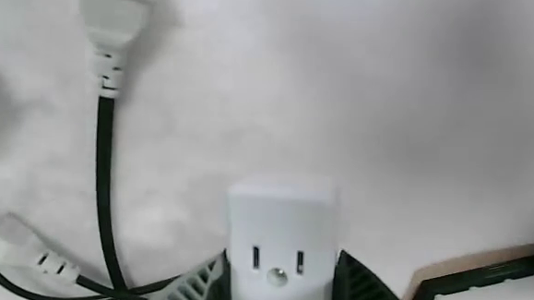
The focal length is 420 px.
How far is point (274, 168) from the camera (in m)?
0.15
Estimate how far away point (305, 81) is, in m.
0.14
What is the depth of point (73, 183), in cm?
15.0
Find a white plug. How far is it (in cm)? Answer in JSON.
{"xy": [283, 219], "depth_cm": 10.7}
